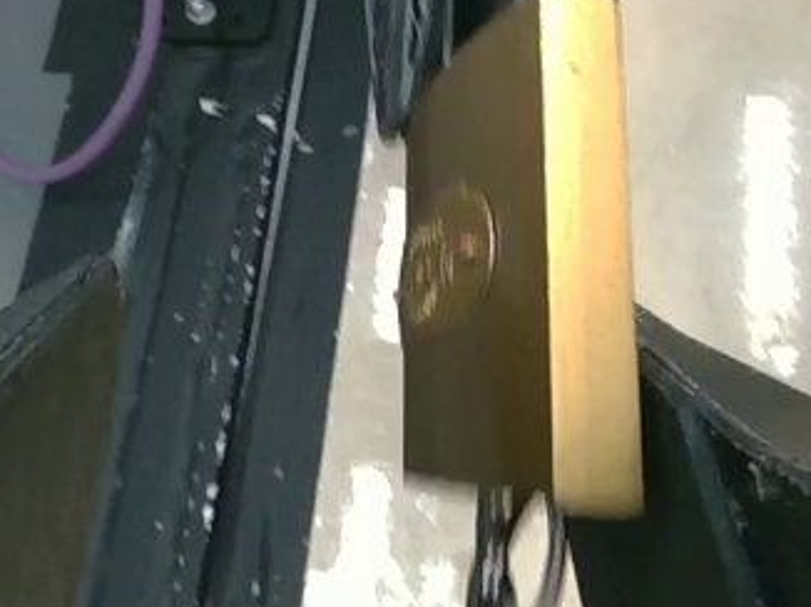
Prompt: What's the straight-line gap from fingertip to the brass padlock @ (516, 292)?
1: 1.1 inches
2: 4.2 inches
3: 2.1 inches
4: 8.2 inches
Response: 3

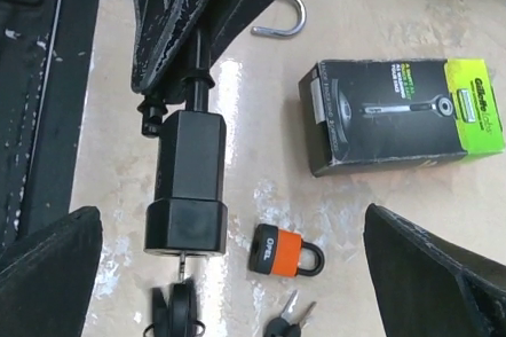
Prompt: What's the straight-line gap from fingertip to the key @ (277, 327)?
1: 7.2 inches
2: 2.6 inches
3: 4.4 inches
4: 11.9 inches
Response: 4

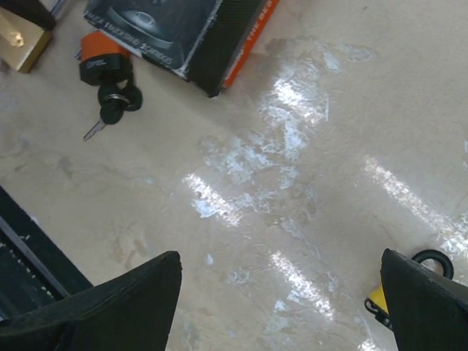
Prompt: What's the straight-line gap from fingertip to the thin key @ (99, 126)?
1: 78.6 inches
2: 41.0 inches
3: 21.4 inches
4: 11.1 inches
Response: 4

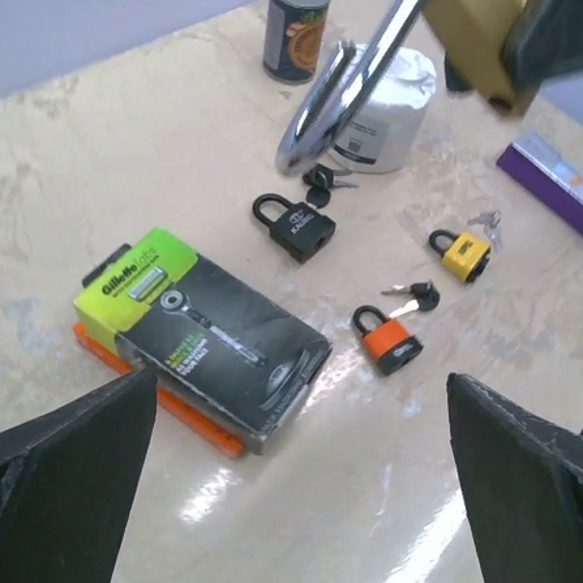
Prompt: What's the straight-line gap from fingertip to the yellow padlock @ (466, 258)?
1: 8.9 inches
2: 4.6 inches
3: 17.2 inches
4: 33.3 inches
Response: 3

